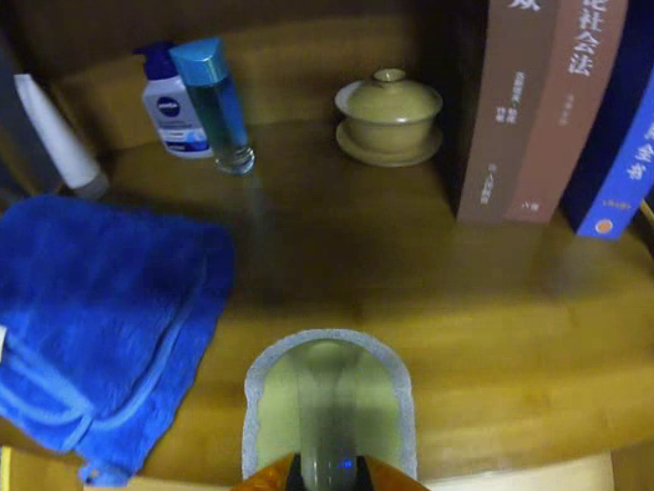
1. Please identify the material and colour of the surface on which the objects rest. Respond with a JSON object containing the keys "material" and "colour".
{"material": "wood", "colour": "brown"}
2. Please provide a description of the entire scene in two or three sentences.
Several household items are arranged on a wooden surface, with a blue towel at the left and a white tube, a white-and-blue bottle and a teal-capped clear bottle behind it. A lidded yellowish cup on a saucer stands near the back, and thick upright books with Chinese lettering are at the right. A pale green object with a grey border is at the bottom, beside the orange and black parts of the gripper.
3. The wooden countertop seen at [522, 328] is how far from the camera? (in mm)
225
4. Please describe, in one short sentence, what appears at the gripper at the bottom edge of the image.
A pale green object with a rounded top and a grey border appears at the gripper.
5. What's the camera depth reading for the white tube seen at [57, 132]? (in mm)
288
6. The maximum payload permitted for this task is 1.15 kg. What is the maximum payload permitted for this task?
1.15 kg
7. Looking at this photo, what's the depth of the white-and-blue bottle seen at [173, 110]? (in mm)
324
